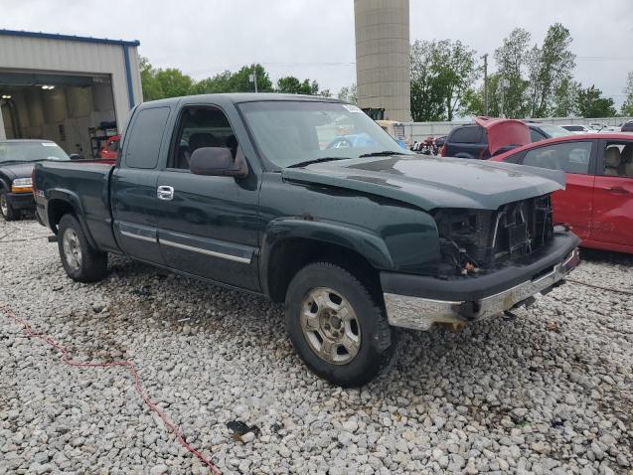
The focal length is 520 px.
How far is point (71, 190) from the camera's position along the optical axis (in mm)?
5471

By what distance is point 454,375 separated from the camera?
3.49 m

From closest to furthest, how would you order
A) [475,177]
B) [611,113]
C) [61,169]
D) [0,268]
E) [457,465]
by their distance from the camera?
1. [457,465]
2. [475,177]
3. [61,169]
4. [0,268]
5. [611,113]

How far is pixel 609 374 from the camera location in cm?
345

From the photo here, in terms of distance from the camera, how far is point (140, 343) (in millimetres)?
4212

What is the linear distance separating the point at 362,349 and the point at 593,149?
4.54 m

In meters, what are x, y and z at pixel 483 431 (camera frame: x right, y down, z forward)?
(0.93, 1.09, 2.89)

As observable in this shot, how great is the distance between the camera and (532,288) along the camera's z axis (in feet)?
10.2

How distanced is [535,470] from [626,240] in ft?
13.3

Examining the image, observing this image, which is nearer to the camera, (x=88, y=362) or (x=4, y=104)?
(x=88, y=362)

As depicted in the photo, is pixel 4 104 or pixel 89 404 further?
pixel 4 104

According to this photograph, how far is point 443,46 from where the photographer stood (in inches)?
2792

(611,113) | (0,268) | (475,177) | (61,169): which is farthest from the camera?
(611,113)

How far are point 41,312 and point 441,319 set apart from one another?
4007mm

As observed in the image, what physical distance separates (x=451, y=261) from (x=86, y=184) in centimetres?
392

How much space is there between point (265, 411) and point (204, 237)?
4.69ft

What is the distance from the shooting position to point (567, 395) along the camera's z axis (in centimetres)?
318

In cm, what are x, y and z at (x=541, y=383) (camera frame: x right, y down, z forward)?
(146, 95, 336)

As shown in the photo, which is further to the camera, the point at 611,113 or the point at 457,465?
the point at 611,113

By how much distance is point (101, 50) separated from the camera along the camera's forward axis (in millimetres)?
20305

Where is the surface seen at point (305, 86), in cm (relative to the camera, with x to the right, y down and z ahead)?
(-165, -2271, 7794)

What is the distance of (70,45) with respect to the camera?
19.5m

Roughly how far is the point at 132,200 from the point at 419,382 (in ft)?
9.50
